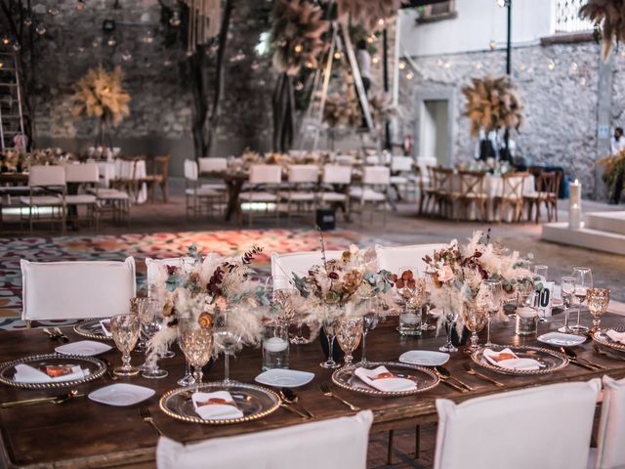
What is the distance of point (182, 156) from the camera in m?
19.4

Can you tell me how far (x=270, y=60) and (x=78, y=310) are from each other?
16.5 metres

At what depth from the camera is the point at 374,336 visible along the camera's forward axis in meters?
3.21

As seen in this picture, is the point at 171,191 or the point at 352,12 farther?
the point at 171,191

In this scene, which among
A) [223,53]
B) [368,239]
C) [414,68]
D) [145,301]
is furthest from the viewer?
[414,68]

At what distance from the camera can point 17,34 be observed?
1577cm

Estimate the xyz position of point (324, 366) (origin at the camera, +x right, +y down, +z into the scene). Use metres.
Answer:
(0.04, 0.43, 2.76)

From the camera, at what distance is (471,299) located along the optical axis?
3021 millimetres

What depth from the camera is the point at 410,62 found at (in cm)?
2103

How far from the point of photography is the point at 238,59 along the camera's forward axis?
752 inches

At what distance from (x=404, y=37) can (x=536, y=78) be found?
15.1 ft

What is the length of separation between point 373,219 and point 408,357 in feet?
34.4

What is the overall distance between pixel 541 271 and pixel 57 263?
214 centimetres

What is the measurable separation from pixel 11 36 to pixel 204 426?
16.3 meters

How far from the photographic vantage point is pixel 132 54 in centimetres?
1847

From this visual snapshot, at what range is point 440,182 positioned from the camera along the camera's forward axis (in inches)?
544

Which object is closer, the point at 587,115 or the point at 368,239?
the point at 368,239

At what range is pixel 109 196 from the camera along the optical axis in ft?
37.4

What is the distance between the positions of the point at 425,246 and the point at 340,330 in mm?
1762

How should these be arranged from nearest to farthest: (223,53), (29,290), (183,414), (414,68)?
(183,414) < (29,290) < (223,53) < (414,68)

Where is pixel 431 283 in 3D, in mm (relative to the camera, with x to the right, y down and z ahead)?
(450, 187, 3209)

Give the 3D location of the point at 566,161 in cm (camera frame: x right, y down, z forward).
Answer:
(523, -150, 1741)

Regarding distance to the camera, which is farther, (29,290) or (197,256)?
(29,290)
